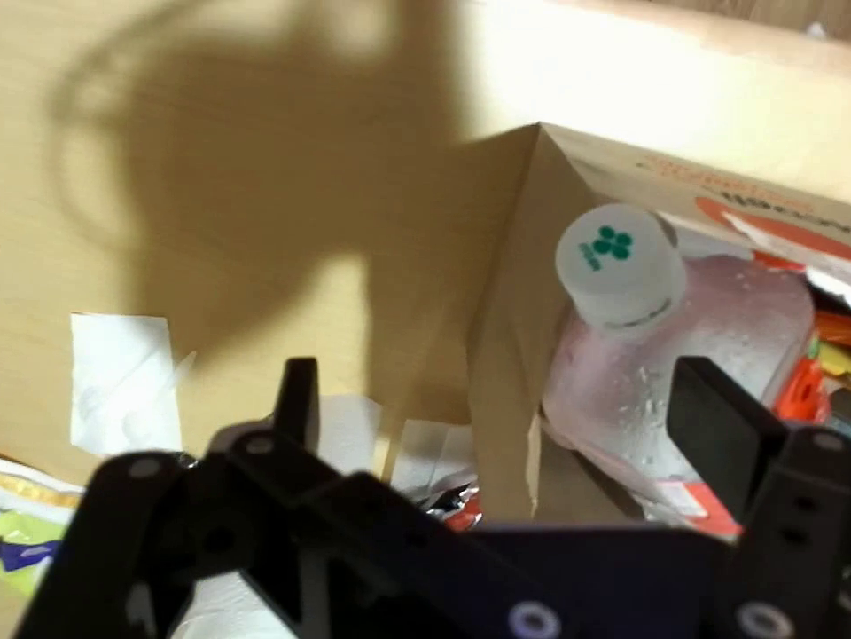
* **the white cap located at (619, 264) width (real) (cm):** 3
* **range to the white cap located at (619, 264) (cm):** 18
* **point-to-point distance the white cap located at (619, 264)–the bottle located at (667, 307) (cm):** 2
